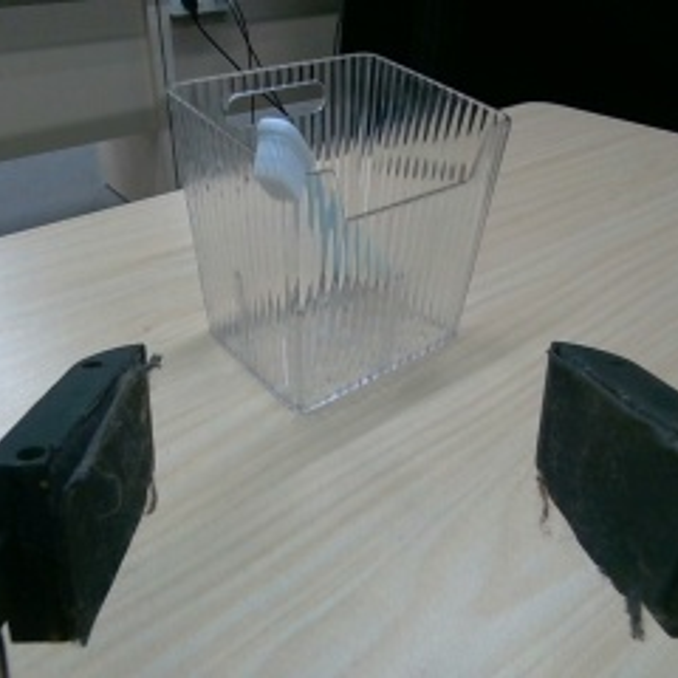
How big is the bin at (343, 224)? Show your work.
Physical size ≈ 14.7 cm
Edge pixels: (330, 56), (378, 378)
Size in pixels = √((378 − 330)² + (378 − 56)²) = 326 px
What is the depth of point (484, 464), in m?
0.23
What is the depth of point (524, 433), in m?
0.25
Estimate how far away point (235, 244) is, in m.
0.24
